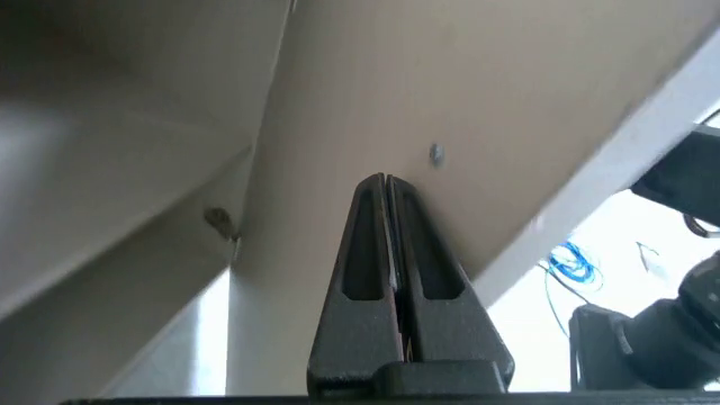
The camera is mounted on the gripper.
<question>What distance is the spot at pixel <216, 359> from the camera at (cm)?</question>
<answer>About 65.1 centimeters</answer>
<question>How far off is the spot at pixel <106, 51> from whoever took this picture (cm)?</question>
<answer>About 48.8 centimeters</answer>
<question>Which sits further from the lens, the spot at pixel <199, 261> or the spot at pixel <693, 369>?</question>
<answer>The spot at pixel <199, 261></answer>
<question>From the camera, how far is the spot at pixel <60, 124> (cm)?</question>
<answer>About 39.2 centimeters</answer>
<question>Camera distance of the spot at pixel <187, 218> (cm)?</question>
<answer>About 61.2 centimeters</answer>
